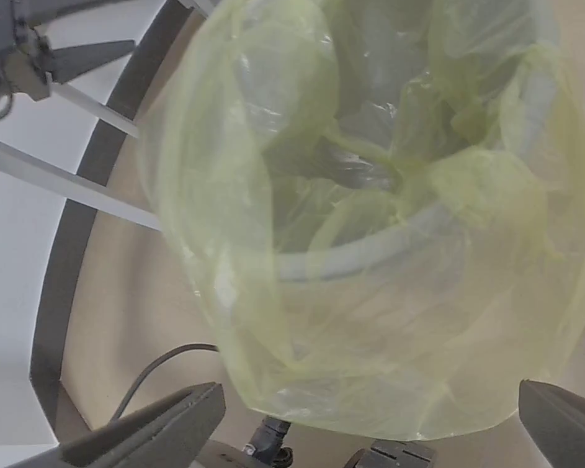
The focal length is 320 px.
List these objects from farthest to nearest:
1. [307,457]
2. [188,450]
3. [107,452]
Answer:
[307,457]
[188,450]
[107,452]

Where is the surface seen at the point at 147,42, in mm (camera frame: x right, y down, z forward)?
(-459, -560, 867)

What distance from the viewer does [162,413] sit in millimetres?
70

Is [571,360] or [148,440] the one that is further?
[571,360]

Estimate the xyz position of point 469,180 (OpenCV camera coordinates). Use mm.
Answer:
(55, -17, 91)

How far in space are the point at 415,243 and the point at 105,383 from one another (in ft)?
2.583

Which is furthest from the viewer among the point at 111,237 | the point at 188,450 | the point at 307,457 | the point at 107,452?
the point at 111,237

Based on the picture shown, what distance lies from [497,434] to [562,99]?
0.302 m

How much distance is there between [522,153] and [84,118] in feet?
3.294

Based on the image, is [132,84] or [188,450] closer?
[188,450]

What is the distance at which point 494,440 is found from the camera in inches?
9.23

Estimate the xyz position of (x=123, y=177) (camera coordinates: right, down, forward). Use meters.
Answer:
(-0.449, -0.143, 0.820)

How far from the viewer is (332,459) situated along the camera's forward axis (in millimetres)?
318

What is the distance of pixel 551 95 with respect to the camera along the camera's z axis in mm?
82

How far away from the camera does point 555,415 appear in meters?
0.058

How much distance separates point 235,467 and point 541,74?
257 mm

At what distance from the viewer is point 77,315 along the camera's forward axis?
0.800m

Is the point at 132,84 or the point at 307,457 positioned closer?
the point at 307,457

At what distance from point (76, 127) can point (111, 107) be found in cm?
11.4

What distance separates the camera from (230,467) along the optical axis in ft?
0.580

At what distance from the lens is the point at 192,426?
0.251 ft

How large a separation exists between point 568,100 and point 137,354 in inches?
27.75

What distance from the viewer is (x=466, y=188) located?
0.297 feet
